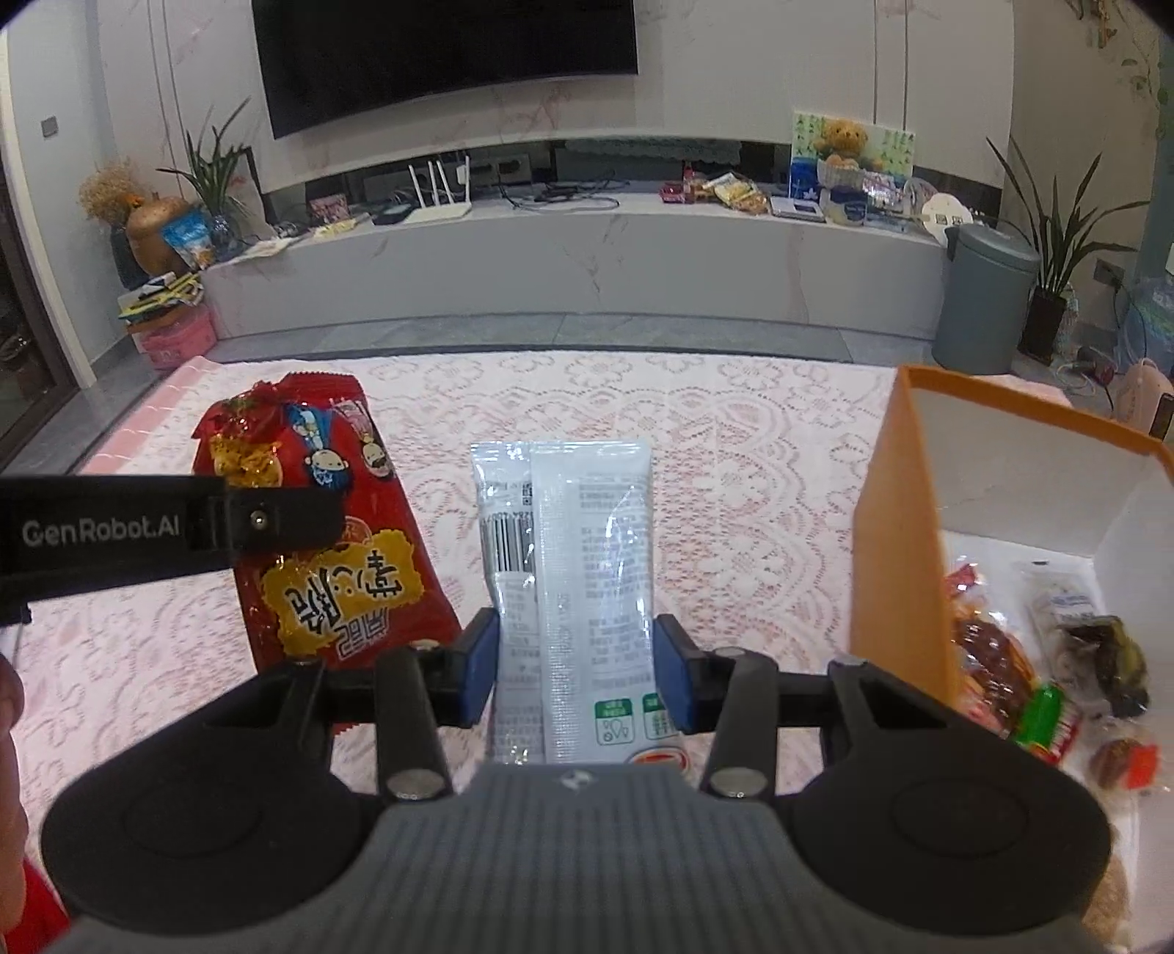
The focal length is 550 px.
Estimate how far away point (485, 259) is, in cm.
142.1
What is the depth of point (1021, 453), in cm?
25.1
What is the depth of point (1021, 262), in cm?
89.6
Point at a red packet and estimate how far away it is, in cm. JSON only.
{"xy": [368, 594], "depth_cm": 14.9}
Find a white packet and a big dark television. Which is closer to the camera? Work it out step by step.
White packet: pixel (605, 710), depth ~ 13.2 cm
Big dark television: pixel (332, 57), depth ~ 112.5 cm
Compare the depths: 13.2 < 112.5
Closer to the camera: white packet
